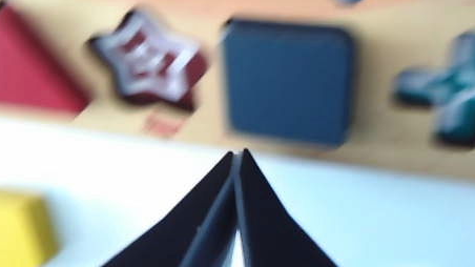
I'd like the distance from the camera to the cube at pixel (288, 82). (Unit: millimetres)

126 millimetres

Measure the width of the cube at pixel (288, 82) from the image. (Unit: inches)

1.4 inches

